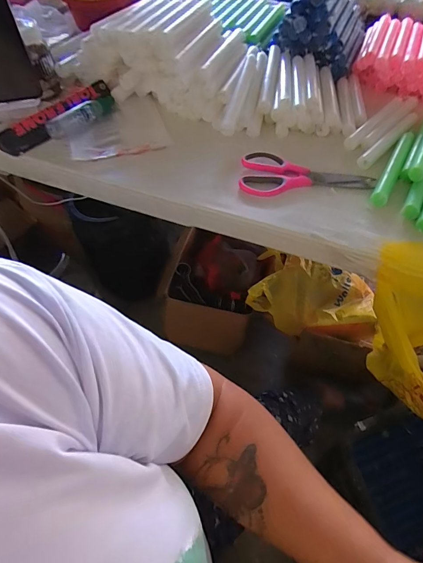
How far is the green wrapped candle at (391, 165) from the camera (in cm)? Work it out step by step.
Edge pixels: (411, 131), (375, 206)
True span parallel to the image plane ≈ 13.1 cm
Span in pixels = √((411 − 375)² + (206 − 131)²) = 83 px
Focal length ≈ 340 px
Distance from the camera = focal length × true span / span in pixels = 340 × 13.1 / 83 = 53.7 cm
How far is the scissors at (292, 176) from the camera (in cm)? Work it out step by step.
Edge pixels: (239, 179), (376, 179)
True span parallel to the image plane ≈ 20.8 cm
Span in pixels = 376 − 239 = 137 px
Distance from the camera = focal length × true span / span in pixels = 340 × 20.8 / 137 = 51.6 cm
